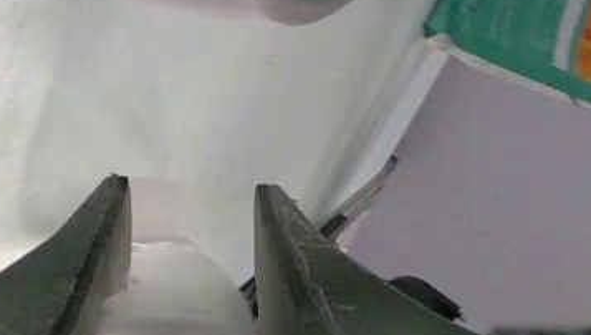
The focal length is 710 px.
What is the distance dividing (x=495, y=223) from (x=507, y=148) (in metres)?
0.100

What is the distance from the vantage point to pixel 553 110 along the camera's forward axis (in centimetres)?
91.5

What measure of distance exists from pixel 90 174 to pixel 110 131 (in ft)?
0.054

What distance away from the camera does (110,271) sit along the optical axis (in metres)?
0.104

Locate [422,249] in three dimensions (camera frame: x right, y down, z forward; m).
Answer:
(0.170, 0.110, 1.019)

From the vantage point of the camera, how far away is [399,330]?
0.256 ft

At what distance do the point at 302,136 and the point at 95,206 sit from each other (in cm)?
32.3

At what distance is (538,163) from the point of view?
3.073 feet

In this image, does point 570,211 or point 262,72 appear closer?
point 262,72

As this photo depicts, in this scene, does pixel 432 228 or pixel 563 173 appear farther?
pixel 432 228

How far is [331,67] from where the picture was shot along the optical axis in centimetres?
41.3

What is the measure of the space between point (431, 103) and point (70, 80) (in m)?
0.823

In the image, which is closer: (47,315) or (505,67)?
(47,315)

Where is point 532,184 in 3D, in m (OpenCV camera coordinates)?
(0.294, 0.019, 0.946)

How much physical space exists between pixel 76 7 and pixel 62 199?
0.242ft

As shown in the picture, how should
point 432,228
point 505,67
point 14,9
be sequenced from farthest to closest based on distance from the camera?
1. point 432,228
2. point 505,67
3. point 14,9

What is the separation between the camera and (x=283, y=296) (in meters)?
0.093

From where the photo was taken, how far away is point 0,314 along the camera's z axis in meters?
0.078

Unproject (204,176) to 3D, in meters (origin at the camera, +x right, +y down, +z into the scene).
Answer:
(-0.043, 0.004, 0.326)

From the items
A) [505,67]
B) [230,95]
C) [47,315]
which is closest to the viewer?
[47,315]

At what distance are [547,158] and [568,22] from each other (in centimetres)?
45.3

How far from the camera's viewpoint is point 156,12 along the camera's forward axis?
0.201 meters

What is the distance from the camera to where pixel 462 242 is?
0.996 m
